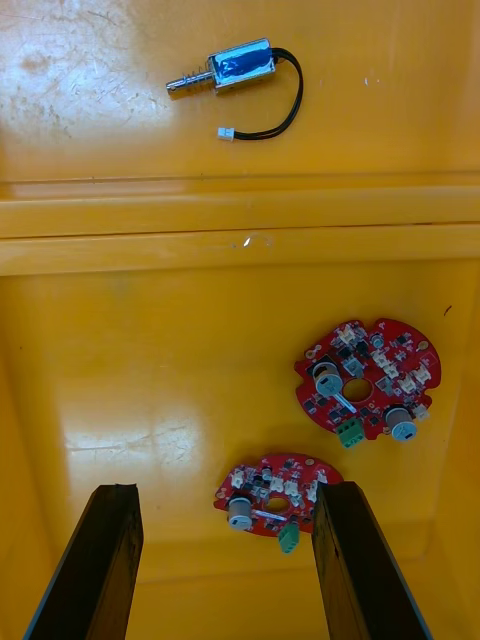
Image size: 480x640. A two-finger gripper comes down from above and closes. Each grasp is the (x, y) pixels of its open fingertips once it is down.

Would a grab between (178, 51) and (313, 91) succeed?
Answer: Yes

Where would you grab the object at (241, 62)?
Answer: [[223, 27], [241, 112]]

